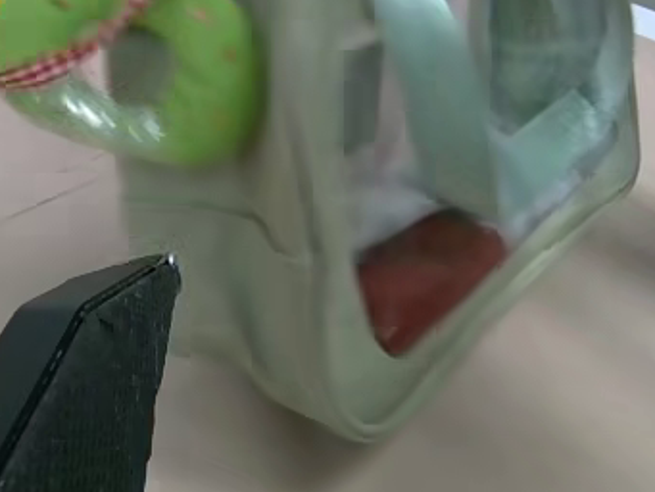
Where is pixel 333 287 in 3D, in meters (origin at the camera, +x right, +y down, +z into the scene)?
(0.002, 0.012, 0.217)

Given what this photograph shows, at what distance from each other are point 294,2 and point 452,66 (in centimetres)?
6.2

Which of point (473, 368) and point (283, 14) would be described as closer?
point (283, 14)

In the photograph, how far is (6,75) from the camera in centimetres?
19.2

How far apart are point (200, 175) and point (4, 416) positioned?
0.163 meters

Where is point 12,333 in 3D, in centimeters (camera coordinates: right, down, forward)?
(-3.1, 0.9, 7.7)

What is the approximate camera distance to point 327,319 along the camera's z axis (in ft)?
0.722

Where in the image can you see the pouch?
(425, 277)

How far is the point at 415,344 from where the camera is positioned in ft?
0.865

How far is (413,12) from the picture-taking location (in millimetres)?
221

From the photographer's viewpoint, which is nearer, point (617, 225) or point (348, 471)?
point (348, 471)

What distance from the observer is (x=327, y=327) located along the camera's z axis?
221 millimetres

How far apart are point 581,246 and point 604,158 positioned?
2.25 inches

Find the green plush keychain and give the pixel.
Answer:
[127, 60]

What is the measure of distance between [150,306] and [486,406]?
0.731 ft

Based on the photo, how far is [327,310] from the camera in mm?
219

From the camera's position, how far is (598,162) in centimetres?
34.6

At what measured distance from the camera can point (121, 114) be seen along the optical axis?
0.197 metres
